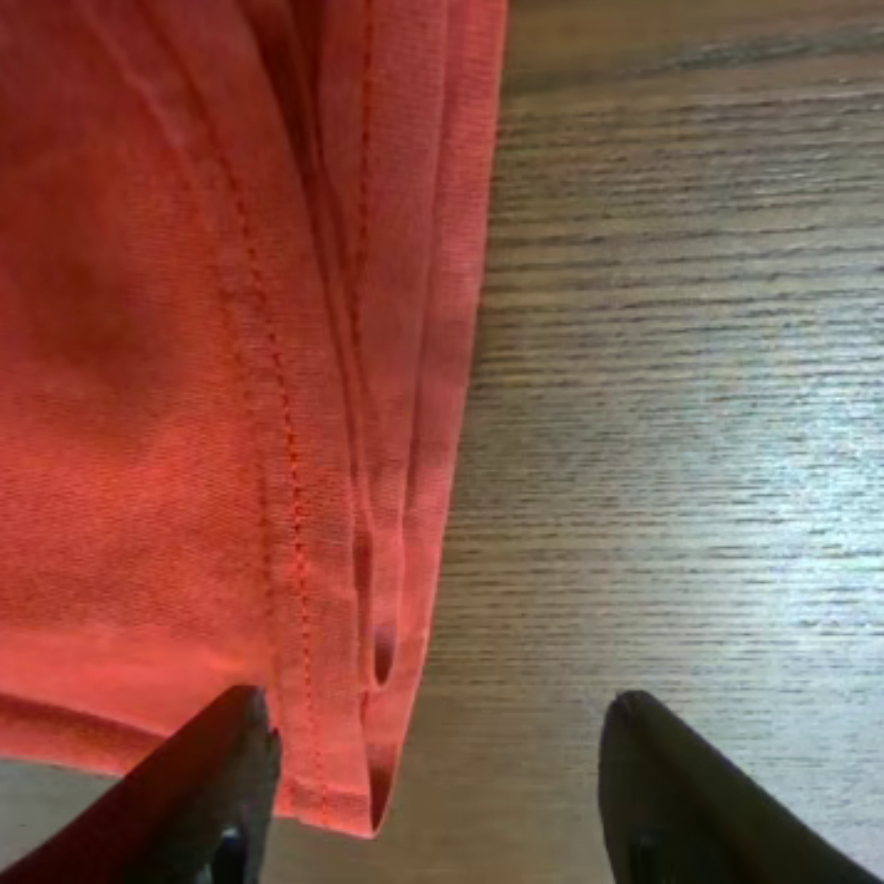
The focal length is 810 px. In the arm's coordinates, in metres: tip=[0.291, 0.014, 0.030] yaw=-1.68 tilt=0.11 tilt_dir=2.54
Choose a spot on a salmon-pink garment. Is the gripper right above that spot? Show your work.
Salmon-pink garment: pixel (70, 227)
Where the gripper would land: (447, 537)
Gap right in the image ≈ -0.051 m
Gap up in the image ≈ 0.048 m
Image right, in the arm's axes = (cos(yaw), sin(yaw)) = (cos(-1.68), sin(-1.68)) = (-0.109, -0.994)
Image up, in the arm's axes = (-sin(yaw), cos(yaw)) = (0.994, -0.109)
Move = gap right × image right + gap up × image up = -0.051 × (-0.109, -0.994) + 0.048 × (0.994, -0.109) = (0.053, 0.045) m
Goal = tip + move = (0.291, 0.014) + (0.053, 0.045) = (0.344, 0.059) m
Distance to move = √(0.053² + 0.045²) = 0.070 m
Lined up (within 0.02 m)? 0.070 ≥ 0.02, so no
